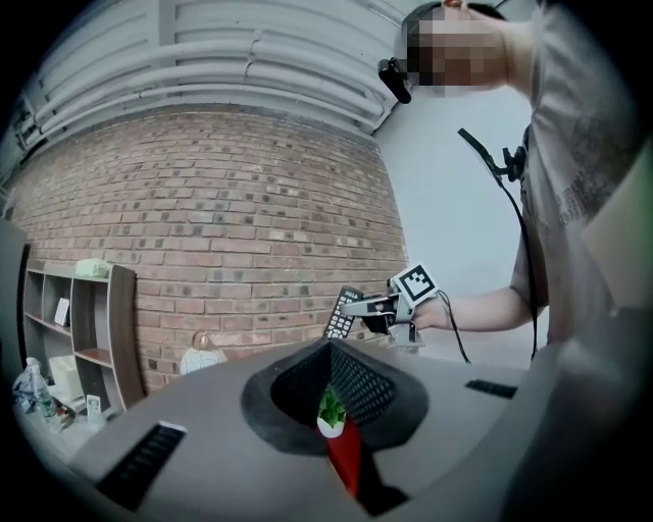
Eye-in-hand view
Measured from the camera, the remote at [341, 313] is 319 mm away.
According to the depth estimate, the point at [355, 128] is 1173 mm from the camera.
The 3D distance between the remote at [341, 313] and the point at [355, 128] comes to 1621 mm.
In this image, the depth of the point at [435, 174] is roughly 805 mm.
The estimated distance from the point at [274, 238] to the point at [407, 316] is 574 mm.
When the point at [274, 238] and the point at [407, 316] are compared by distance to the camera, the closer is the point at [407, 316].
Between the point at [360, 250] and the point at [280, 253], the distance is 419 mm.
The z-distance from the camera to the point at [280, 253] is 635 mm.
